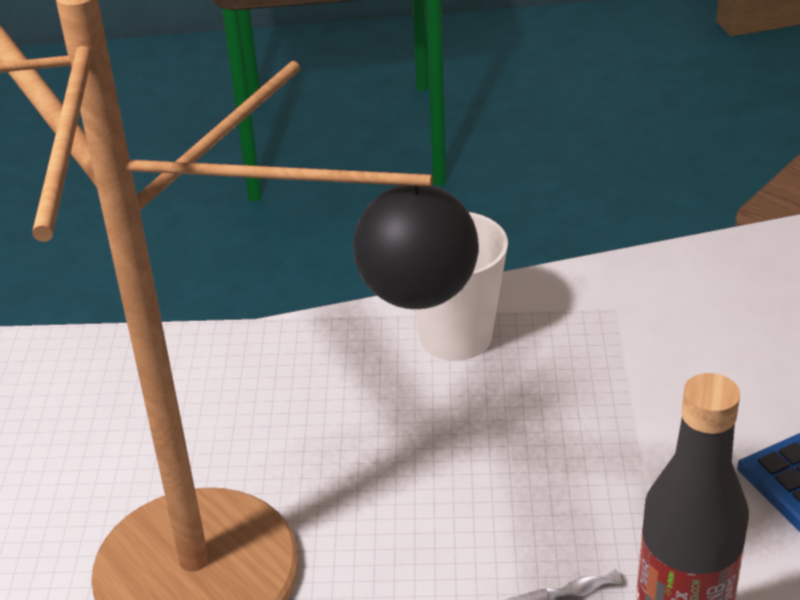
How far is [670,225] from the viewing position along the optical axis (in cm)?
273.3

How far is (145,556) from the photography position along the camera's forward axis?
3.183 ft

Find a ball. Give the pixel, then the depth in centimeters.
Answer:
[415, 246], 70.9 centimeters

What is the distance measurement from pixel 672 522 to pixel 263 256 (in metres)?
1.973

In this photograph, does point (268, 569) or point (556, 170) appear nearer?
point (268, 569)

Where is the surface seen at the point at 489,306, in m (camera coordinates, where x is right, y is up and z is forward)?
(0.071, -0.005, 1.105)

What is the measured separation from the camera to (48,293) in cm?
265.4

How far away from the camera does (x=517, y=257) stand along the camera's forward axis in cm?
267.6

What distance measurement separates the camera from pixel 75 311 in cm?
260.8

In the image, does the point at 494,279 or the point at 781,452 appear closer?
the point at 781,452

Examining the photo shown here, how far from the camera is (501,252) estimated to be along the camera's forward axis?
1.083 m

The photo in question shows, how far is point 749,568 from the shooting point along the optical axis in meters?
0.957

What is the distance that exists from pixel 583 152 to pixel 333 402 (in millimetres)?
1934

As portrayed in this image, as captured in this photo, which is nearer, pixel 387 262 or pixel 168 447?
pixel 387 262

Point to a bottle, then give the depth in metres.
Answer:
(696, 503), 0.786 metres

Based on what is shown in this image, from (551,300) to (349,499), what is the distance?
276mm

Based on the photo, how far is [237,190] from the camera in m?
2.893

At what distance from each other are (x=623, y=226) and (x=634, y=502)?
5.821 ft

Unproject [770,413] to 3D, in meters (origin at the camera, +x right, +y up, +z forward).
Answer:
(0.284, -0.087, 1.072)
